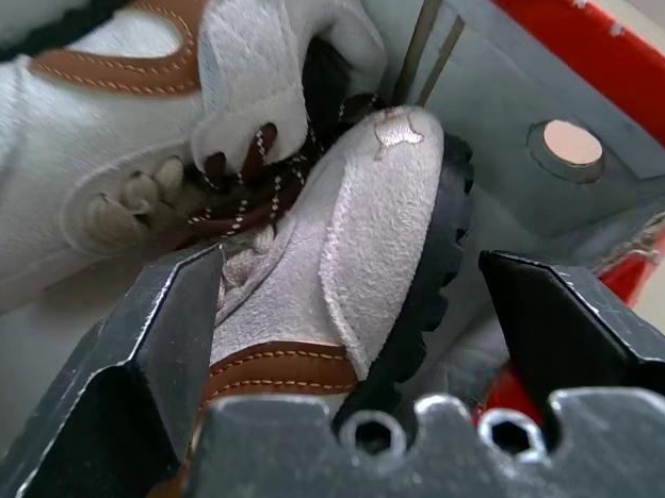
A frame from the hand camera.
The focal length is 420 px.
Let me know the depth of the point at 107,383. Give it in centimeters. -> Around 5.6 cm
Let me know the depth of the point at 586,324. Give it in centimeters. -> Around 6.7 cm
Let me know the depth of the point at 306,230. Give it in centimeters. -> Around 11.1 cm
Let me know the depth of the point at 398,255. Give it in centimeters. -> Around 10.1 cm
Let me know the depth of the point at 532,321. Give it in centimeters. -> Around 8.2 cm
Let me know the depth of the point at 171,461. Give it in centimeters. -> Around 6.7 cm
